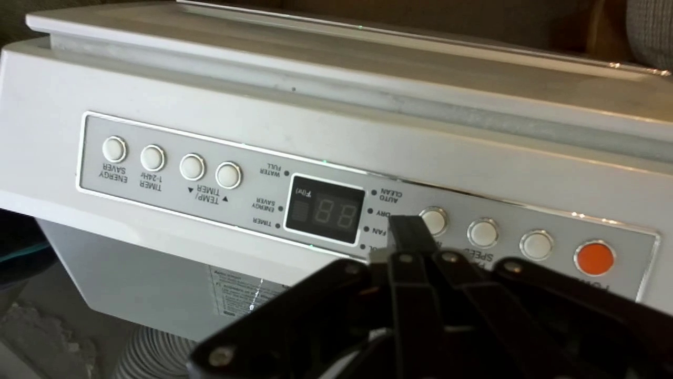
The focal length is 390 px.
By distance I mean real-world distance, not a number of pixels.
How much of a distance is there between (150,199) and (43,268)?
0.826 feet

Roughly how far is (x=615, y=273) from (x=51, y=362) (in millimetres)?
1382

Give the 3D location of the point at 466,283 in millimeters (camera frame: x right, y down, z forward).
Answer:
(35, 26, 107)

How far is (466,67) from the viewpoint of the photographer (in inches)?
10.19

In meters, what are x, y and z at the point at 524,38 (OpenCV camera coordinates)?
(0.428, -0.355, 0.892)

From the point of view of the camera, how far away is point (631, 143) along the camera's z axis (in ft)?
0.624

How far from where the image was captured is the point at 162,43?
0.739ft

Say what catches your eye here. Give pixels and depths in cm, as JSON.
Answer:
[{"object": "orange power button", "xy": [593, 257], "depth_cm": 18.7}, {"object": "dark display", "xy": [325, 209], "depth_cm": 21.0}]

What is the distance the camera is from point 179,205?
0.227m

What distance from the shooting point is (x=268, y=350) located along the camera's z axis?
0.088m

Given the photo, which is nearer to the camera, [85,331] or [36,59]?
[36,59]

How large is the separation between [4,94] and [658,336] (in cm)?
33.5

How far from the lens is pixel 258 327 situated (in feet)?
0.308

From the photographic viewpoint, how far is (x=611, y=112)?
0.186 meters

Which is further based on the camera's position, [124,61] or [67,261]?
[67,261]

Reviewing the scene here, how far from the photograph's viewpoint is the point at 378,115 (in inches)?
8.10

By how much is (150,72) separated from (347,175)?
13.3 cm

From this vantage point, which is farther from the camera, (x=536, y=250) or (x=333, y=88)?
(x=333, y=88)
